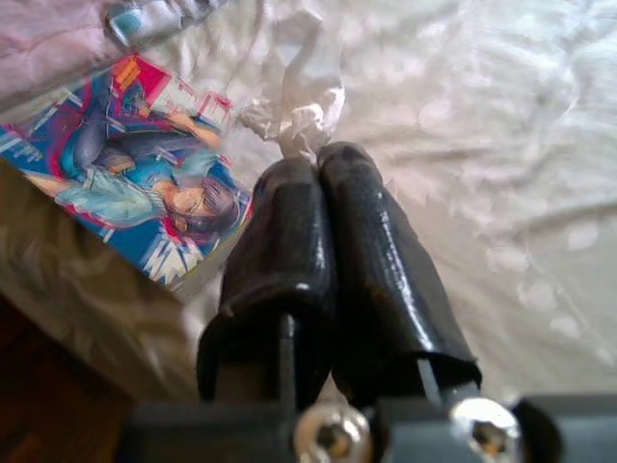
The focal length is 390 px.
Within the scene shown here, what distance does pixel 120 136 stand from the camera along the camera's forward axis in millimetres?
297

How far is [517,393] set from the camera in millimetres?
212

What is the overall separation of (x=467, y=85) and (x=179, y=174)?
11.35 inches

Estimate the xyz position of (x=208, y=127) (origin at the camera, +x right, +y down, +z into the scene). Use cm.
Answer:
(-7.9, -7.9, 30.6)

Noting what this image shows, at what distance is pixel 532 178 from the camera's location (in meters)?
0.308

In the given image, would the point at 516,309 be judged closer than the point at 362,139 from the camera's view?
Yes

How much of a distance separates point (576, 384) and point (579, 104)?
28.1 centimetres

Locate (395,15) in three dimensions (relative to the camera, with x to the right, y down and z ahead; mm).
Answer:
(104, -248, 449)

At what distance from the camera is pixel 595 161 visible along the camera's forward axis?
322mm

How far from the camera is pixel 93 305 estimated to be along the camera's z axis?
0.262 meters

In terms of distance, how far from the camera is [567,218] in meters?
0.285

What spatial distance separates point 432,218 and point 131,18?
0.351m

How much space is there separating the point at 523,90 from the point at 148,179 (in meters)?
0.359

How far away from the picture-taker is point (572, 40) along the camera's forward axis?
439mm

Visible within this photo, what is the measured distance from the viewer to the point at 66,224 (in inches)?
10.54

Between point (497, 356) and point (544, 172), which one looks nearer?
point (497, 356)

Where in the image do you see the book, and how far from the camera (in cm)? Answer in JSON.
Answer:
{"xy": [146, 184], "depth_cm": 27.1}

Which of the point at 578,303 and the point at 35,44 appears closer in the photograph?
the point at 578,303
